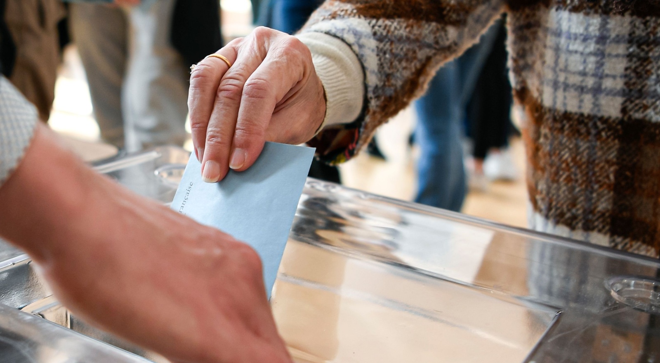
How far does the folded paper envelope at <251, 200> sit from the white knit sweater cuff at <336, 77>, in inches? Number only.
6.4
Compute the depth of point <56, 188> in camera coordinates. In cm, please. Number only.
39.7
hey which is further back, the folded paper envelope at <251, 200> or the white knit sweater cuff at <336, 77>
white knit sweater cuff
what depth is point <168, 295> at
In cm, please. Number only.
41.5
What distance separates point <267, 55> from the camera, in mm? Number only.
607
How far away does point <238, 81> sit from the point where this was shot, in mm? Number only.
579
